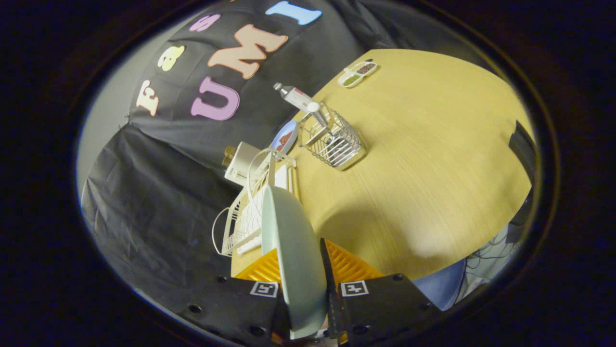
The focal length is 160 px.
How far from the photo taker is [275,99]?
736 millimetres

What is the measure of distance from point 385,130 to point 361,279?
27.0 cm

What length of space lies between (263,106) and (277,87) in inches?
15.83

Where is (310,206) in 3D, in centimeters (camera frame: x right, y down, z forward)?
(-0.2, 6.1, 31.0)

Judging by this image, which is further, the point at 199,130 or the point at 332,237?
the point at 199,130

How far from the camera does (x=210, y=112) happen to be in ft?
2.35

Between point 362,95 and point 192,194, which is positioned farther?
point 192,194

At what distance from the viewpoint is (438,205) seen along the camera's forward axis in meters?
0.14

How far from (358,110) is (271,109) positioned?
2.028 ft

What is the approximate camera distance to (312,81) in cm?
66.8

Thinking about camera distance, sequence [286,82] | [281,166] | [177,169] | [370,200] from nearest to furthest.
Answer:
[370,200], [281,166], [286,82], [177,169]

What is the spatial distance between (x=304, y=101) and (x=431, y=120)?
392 millimetres

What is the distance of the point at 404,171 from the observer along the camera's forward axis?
195mm

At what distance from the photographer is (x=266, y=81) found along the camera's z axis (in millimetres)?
639

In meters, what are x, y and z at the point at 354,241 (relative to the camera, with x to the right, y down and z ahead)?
(0.062, 0.101, 0.202)

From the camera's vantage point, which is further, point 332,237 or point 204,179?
point 204,179

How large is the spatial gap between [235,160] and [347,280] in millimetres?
576

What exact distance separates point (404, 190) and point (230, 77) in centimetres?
91.9

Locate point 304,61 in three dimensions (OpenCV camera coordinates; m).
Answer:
(-0.032, -0.662, 0.561)

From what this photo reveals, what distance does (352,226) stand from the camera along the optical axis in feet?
0.72

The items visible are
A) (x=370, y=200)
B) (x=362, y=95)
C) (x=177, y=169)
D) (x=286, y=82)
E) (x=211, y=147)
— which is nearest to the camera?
(x=370, y=200)

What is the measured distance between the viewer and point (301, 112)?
2.158ft

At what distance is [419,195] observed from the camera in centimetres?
16.4
